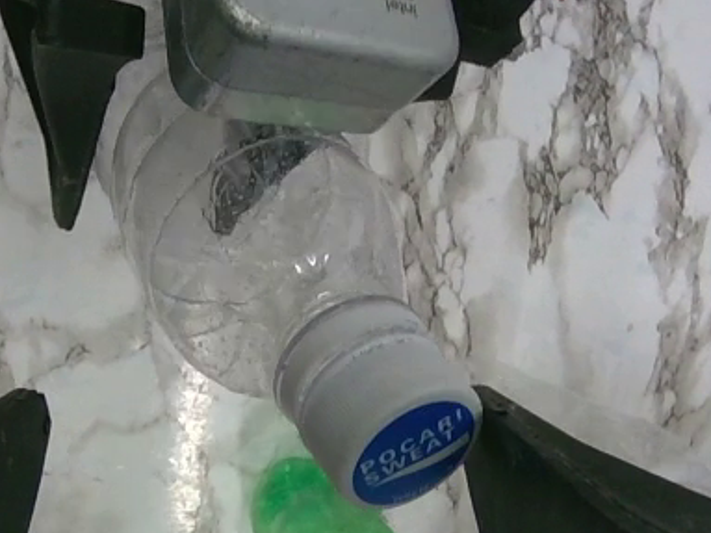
Prompt: What's the distance from my viewpoint to the point at (333,75)?
a) 23 mm
b) 52 mm
c) 113 mm
Response: c

Prompt: nearer the camera? the point at (52,344) or the point at (414,437)
a) the point at (414,437)
b) the point at (52,344)
Response: a

Prompt: Tell which is farther away: the point at (58,231) or the point at (576,106).
a) the point at (576,106)
b) the point at (58,231)
Response: a

Prompt: does the point at (522,142) sit further than 200 mm away from the lens
a) Yes
b) No
Response: a

Prompt: What's the distance to the point at (476,483) from the camera position?
a) 242 mm
b) 421 mm
c) 139 mm
d) 80 mm
Response: c

Prompt: How long would a straight line from the point at (522,142) to the point at (58,231) be?
a) 446 mm
b) 260 mm
Response: b

